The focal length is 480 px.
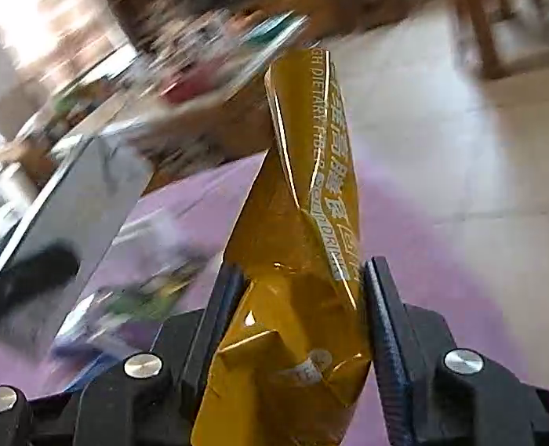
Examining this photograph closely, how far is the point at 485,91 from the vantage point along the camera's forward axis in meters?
1.773

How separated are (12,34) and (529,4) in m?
3.790

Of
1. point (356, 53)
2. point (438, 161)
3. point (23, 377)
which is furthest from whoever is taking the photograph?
point (356, 53)

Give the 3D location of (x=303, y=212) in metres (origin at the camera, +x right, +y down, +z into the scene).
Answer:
(0.007, -0.003, 0.112)

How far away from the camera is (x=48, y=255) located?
207 mm

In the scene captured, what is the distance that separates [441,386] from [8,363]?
0.496 meters

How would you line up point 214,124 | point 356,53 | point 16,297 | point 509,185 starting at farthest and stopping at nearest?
point 356,53, point 214,124, point 509,185, point 16,297

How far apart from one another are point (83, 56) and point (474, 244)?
373.4 centimetres

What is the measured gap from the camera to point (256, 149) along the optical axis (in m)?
1.944

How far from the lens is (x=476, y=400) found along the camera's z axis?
69mm

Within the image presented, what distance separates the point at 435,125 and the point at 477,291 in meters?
1.653

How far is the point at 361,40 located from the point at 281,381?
10.146 ft

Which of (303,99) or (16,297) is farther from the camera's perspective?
(16,297)

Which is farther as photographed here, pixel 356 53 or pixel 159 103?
pixel 356 53

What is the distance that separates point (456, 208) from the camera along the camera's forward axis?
1.381 m

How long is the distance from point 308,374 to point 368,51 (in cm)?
285.2

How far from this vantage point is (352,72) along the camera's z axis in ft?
8.385

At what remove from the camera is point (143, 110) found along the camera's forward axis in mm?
2196

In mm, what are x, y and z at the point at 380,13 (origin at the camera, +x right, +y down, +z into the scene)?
(701, -1379, 2940)

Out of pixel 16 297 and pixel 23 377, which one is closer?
pixel 16 297

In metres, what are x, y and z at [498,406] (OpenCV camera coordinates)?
(0.034, 0.030, 0.067)

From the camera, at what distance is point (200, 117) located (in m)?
1.895

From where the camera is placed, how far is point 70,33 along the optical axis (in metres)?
3.755
